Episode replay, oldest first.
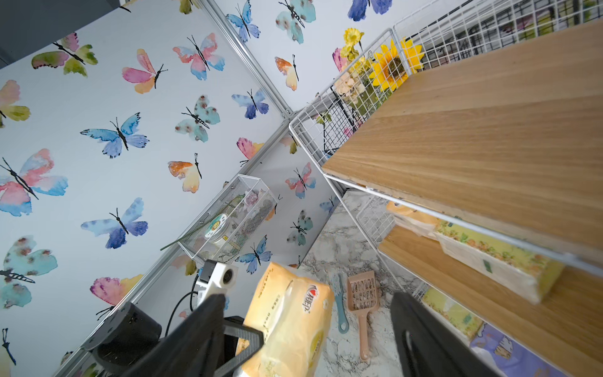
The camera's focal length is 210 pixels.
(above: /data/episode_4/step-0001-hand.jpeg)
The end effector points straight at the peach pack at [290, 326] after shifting 2 centimetres to the left and 16 centimetres down.
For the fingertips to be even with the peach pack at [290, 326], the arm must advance 9 centimetres.
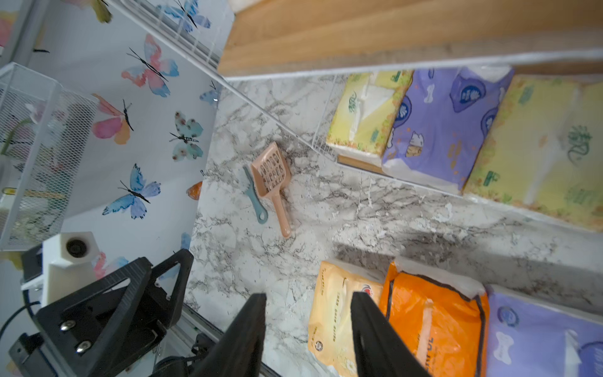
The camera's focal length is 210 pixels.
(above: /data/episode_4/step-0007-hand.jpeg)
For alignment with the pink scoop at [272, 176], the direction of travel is left.
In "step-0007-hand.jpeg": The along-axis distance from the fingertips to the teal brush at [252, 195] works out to 37 centimetres.
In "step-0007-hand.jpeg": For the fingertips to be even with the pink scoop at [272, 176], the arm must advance 36 centimetres.
